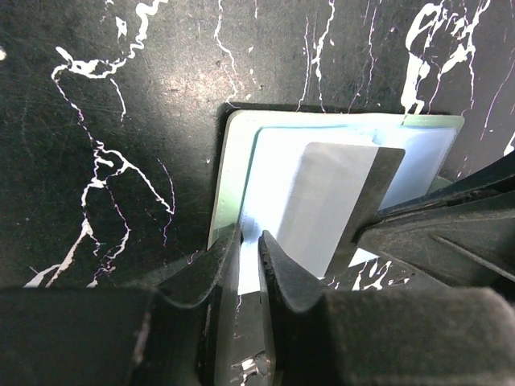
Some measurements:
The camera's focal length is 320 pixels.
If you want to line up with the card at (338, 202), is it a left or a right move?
right
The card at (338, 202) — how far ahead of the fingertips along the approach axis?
2.0 centimetres
